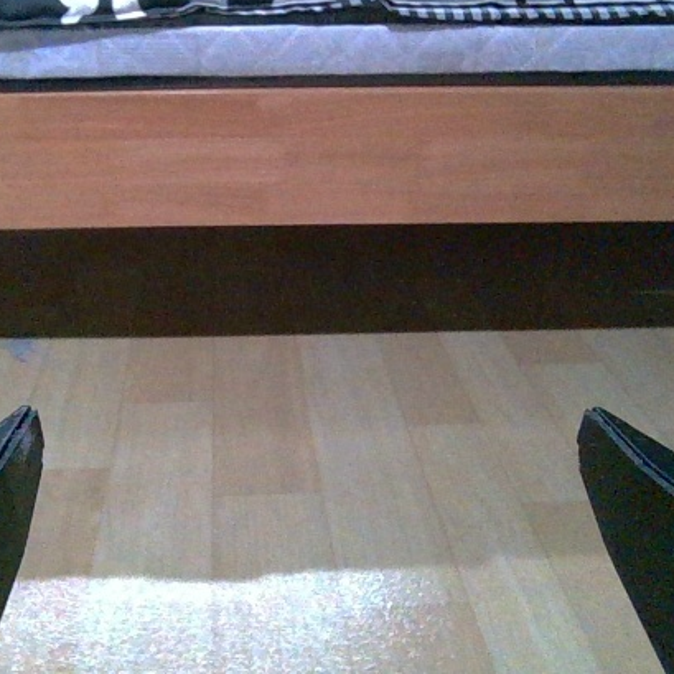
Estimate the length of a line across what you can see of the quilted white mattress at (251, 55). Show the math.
Real span ≈ 5.6 cm
Endpoints: (251, 25), (252, 76)
Span in pixels = sqrt((252 - 251)^2 + (76 - 25)^2) = 51 px
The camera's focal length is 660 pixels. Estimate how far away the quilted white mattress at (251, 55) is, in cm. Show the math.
Depth = focal length * real span / span in pixels = 660 * 5.6 / 51 = 72.5 cm
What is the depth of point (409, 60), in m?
0.768
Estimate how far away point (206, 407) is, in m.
0.915
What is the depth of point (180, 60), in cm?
75.4
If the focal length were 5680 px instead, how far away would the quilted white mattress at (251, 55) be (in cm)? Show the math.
Depth = focal length * real span / span in pixels = 5680 * 5.6 / 51 = 623.7 cm
